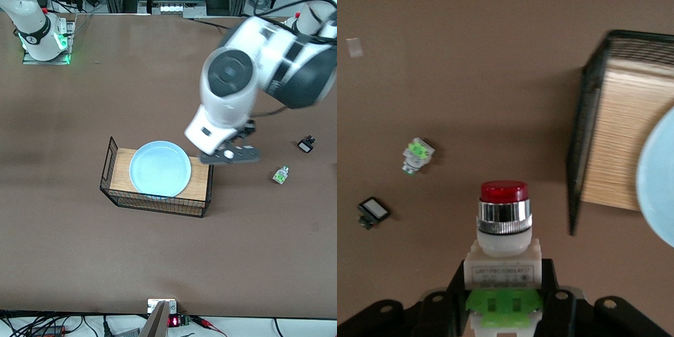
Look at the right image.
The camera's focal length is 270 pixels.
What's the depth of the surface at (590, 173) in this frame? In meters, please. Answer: 0.291 metres.
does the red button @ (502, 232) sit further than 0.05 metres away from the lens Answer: Yes.
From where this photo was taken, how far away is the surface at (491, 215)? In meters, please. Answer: 0.134 metres.
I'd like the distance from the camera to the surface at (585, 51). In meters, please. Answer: 0.401 metres.
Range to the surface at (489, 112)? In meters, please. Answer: 0.457 metres.
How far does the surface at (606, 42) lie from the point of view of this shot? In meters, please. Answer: 0.241 metres.
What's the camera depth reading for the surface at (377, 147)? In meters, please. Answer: 0.518 metres.
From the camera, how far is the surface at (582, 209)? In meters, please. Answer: 0.467 metres.
